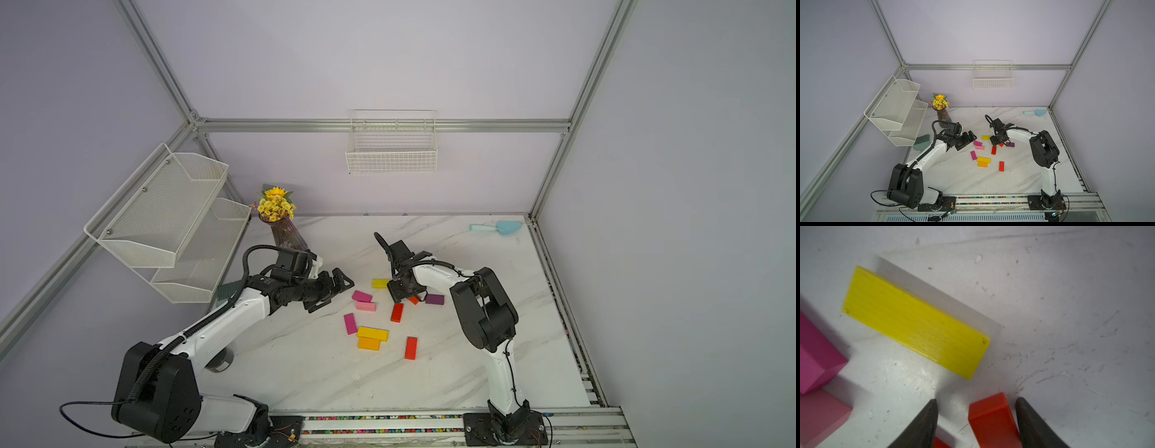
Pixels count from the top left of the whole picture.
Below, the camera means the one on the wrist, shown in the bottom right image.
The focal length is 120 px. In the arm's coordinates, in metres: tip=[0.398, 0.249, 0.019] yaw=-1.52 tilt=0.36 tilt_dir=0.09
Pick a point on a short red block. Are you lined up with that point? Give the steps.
Short red block: pixel (992, 417)
Going straight down, the gripper lands at: (976, 405)
Gap right in the image ≈ 0.011 m
Gap up in the image ≈ -0.001 m
Image right, in the arm's axes = (cos(yaw), sin(yaw)) = (cos(-1.52), sin(-1.52)) = (0.051, -0.999)
Image up, in the arm's axes = (-sin(yaw), cos(yaw)) = (0.999, 0.051)
Move = gap right × image right + gap up × image up = 0.011 × (0.051, -0.999) + (-0.001) × (0.999, 0.051) = (0.000, -0.011) m
Goal = tip + move = (0.398, 0.249) + (0.000, -0.011) = (0.398, 0.238) m
Distance to move = √(0.000² + (-0.011)²) = 0.011 m
Lined up (within 0.02 m)? 0.011 < 0.02, so yes
